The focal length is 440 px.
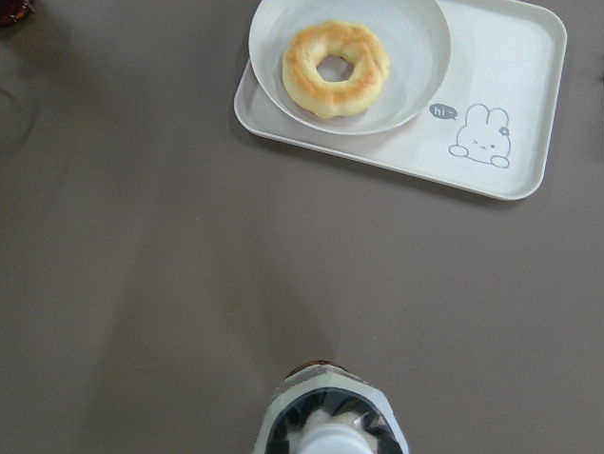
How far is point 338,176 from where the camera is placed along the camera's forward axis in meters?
0.428

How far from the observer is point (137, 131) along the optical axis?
44.0cm

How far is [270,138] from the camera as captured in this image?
1.416 feet

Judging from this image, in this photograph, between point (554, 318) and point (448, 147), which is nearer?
point (554, 318)

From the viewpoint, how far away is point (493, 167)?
1.406 ft

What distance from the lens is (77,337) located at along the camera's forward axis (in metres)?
0.393

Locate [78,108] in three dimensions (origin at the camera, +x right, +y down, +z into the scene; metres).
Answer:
(-0.225, -0.119, 0.446)

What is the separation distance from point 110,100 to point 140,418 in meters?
0.305

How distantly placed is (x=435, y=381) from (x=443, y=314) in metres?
0.058

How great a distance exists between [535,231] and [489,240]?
4.5 centimetres

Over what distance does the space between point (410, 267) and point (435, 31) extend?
24.1cm

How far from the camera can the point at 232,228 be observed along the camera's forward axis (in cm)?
41.6

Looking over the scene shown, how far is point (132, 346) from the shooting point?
39.0cm

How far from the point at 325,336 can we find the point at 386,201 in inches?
5.47

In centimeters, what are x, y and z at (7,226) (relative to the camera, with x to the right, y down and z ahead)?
(-27.9, -0.1, 41.7)

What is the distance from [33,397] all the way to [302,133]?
338 mm

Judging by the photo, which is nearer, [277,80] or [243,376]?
[243,376]

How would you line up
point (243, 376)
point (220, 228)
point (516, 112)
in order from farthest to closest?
point (516, 112) > point (220, 228) > point (243, 376)

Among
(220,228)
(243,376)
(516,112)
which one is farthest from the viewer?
(516,112)

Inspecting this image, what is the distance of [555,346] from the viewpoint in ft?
1.279

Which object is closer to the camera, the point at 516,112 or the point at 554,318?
the point at 554,318

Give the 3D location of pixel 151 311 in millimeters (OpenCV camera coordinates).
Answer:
(-135, 76, 398)

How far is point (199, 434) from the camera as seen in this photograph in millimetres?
373
